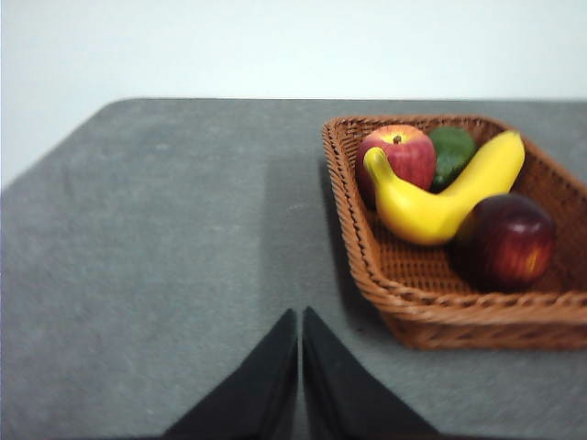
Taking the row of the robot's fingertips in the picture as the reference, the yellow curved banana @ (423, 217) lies above it.
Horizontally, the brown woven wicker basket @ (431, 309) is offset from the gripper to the right.
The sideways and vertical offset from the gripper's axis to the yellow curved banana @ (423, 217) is 8.7 centimetres right and 3.2 centimetres down.
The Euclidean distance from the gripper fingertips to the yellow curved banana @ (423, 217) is 20.0 centimetres.
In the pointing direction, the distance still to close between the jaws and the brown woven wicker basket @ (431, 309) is 7.6 centimetres.
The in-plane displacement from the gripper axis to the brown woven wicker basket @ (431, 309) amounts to 6.5 centimetres right and 4.4 centimetres down.
